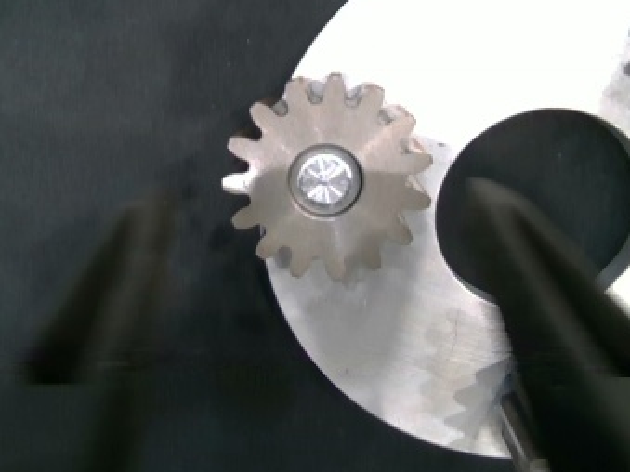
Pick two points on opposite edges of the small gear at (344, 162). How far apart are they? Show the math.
Real span ≈ 4.0 cm
Endpoints: (263, 228), (406, 112)
Apparent span = sqrt((406 - 263)^2 + (228 - 112)^2) = 184 px
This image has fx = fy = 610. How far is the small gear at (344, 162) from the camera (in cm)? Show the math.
Depth = focal length * real span / apparent span = 610 * 4.0 / 184 = 13.3 cm
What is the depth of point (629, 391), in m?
0.077
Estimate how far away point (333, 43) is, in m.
0.139
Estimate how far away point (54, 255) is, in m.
0.169
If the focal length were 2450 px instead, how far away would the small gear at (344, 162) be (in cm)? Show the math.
Depth = focal length * real span / apparent span = 2450 * 4.0 / 184 = 53.3 cm
